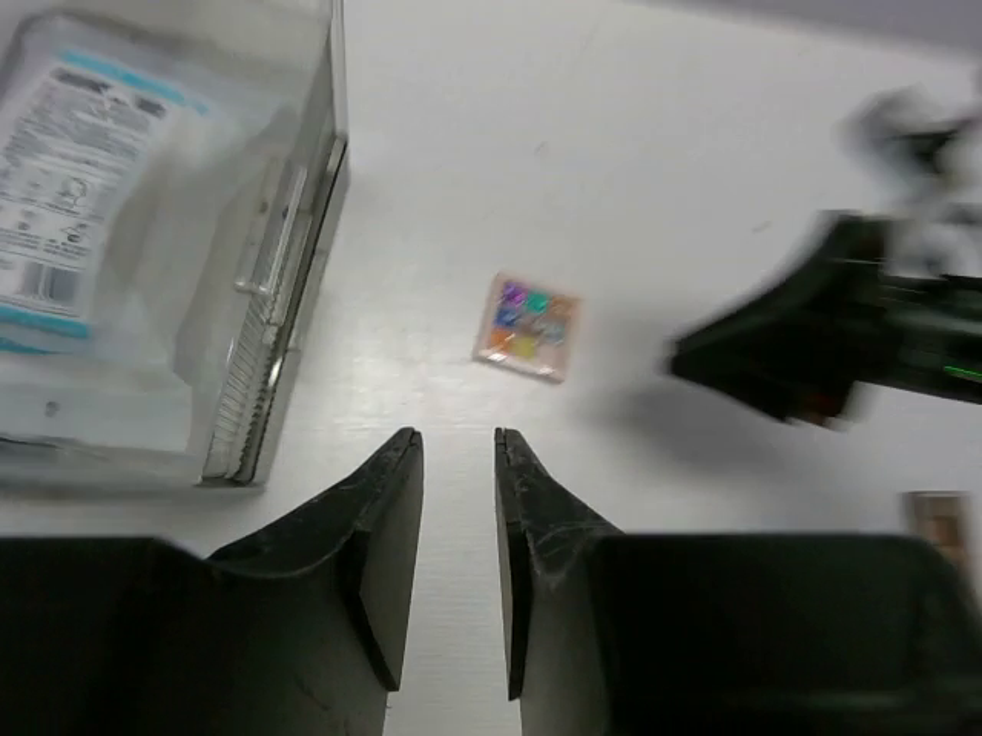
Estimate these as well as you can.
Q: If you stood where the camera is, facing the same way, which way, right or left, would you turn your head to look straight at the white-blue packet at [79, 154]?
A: left
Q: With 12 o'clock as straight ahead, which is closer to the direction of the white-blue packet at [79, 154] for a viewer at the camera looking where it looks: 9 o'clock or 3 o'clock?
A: 9 o'clock
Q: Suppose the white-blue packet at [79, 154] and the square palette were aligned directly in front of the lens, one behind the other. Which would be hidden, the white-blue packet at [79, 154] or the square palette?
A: the square palette
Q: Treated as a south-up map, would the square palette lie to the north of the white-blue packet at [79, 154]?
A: yes
